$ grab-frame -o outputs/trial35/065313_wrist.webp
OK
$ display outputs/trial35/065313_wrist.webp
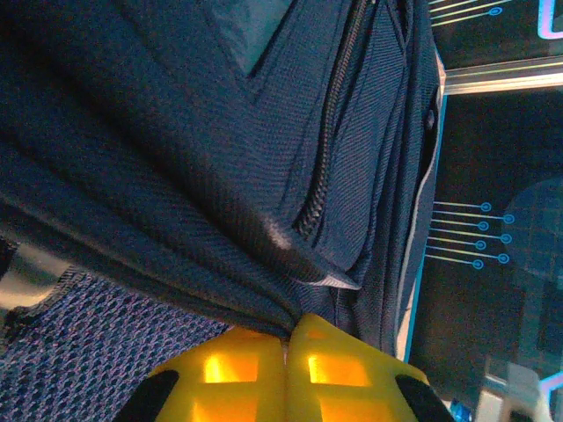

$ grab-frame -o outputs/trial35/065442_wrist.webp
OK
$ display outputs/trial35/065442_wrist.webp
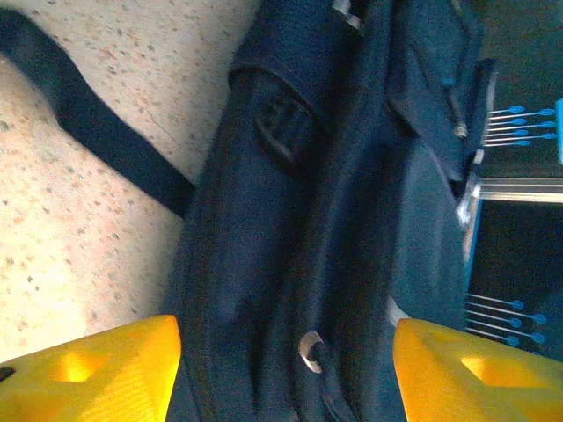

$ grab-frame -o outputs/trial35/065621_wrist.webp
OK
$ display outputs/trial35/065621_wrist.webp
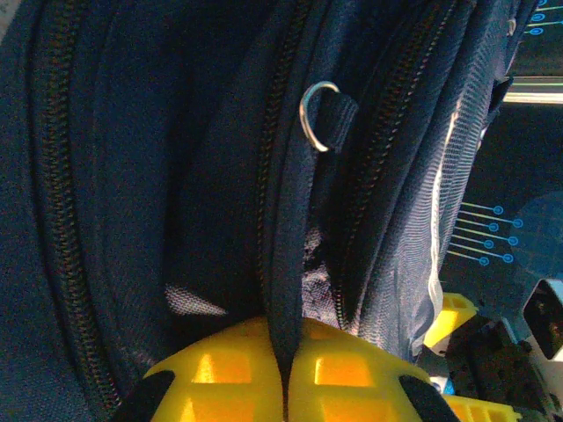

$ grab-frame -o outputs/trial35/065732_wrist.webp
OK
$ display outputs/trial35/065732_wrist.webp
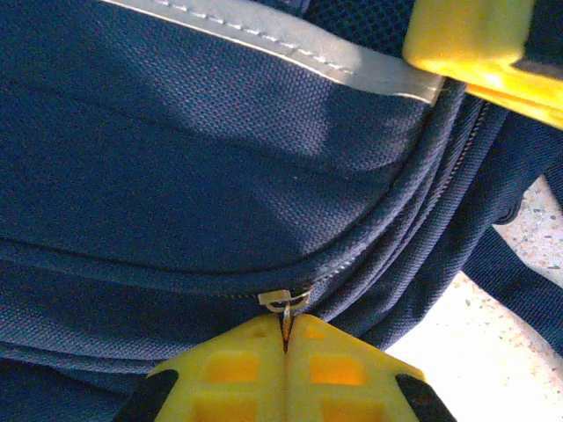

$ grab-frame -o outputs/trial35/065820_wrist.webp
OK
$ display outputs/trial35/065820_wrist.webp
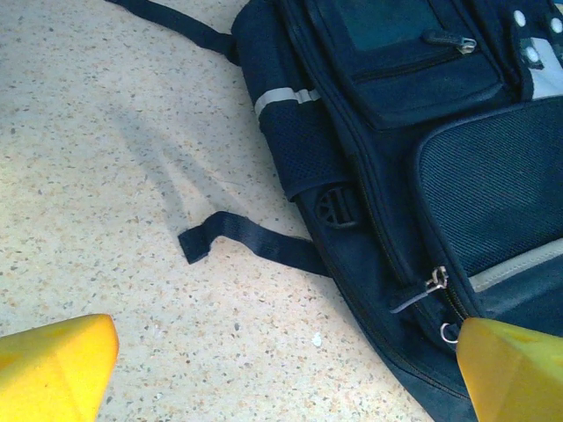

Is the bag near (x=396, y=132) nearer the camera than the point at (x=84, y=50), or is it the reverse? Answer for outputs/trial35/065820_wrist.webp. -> the bag near (x=396, y=132)
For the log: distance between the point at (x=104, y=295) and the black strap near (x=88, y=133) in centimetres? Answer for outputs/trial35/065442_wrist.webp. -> approximately 8.2 centimeters
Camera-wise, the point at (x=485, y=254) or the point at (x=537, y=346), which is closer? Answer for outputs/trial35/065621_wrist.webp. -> the point at (x=537, y=346)
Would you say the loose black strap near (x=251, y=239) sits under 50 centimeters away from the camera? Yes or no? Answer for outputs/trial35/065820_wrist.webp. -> yes
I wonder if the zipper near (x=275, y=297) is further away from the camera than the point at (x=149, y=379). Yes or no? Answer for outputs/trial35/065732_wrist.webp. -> yes
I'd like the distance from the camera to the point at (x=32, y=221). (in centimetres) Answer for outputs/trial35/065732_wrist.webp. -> approximately 7.6 centimeters
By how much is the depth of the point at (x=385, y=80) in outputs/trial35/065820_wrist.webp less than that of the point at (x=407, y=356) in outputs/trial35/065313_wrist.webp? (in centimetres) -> 45.3 centimeters
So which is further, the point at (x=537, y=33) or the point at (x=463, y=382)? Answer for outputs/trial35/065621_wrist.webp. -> the point at (x=537, y=33)
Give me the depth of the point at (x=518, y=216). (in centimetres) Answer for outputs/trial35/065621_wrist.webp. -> approximately 69.1 centimeters
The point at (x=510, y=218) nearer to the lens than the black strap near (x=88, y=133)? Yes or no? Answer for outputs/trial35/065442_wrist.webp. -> no
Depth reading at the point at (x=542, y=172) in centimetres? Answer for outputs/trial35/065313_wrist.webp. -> approximately 61.0 centimeters
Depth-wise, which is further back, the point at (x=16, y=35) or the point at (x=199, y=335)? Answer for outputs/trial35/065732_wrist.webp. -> the point at (x=199, y=335)
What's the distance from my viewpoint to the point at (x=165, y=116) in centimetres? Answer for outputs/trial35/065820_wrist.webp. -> approximately 30.0 centimeters
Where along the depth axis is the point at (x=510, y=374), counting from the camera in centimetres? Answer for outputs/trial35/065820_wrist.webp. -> approximately 7.3 centimeters
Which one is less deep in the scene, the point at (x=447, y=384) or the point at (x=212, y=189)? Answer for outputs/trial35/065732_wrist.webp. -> the point at (x=212, y=189)
